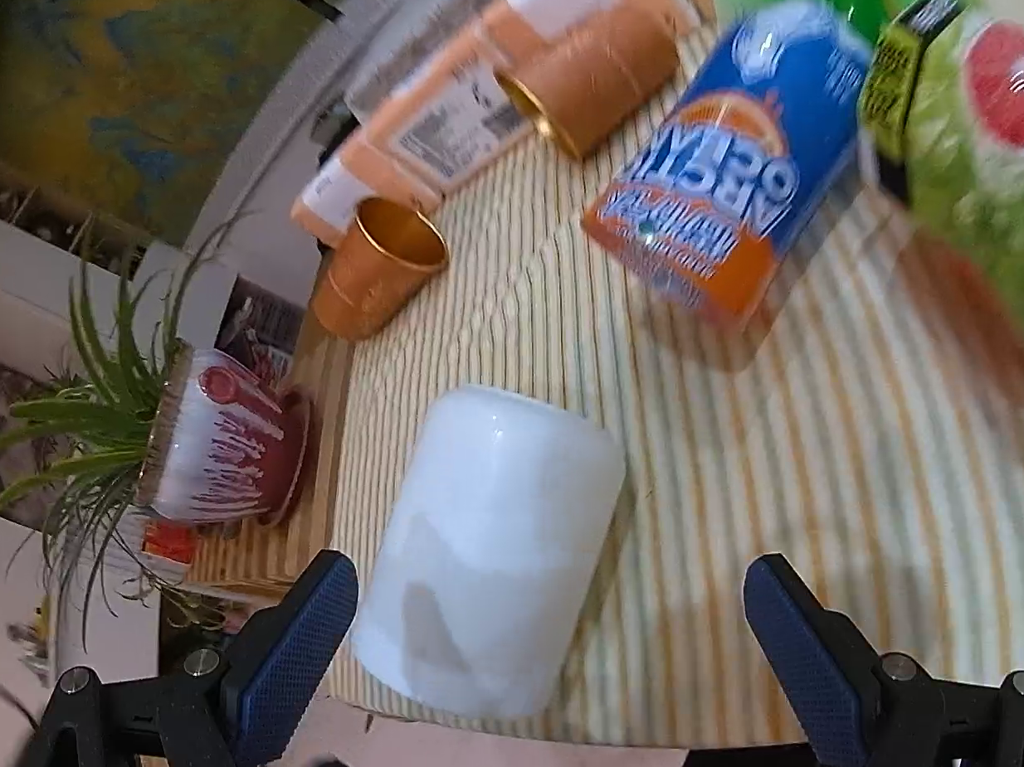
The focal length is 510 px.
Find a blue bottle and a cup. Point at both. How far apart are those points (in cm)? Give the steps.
Blue bottle: at (738, 171), depth: about 13.1 cm
Cup: at (493, 560), depth: about 14.5 cm
Offset in the image plane: about 13.5 cm
Depth offset = 14.5 - 13.1 = 1.4 cm
Straight-line distance = sqrt(offset in the image plane^2 + depth offset^2) = sqrt(13.5^2 + 1.4^2) = 13.6 cm
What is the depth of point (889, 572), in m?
0.12
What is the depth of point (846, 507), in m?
0.14
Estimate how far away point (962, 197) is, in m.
0.08
